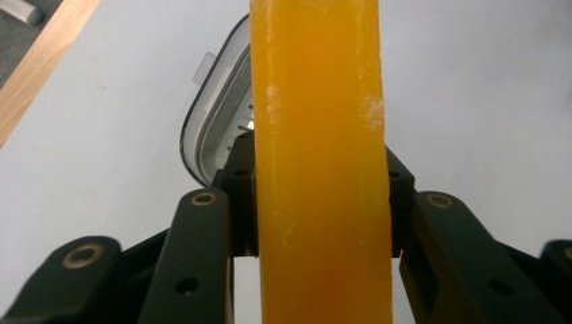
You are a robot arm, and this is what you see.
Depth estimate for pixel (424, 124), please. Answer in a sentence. It's 214 millimeters away.
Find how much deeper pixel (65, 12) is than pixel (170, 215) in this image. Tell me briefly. Approximately 70 millimeters.
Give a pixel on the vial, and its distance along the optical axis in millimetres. I can't spot any vial.
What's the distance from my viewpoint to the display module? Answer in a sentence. This image doesn't seem to have a display module in it.
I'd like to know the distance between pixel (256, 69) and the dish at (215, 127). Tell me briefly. Roughly 119 millimeters in a straight line.
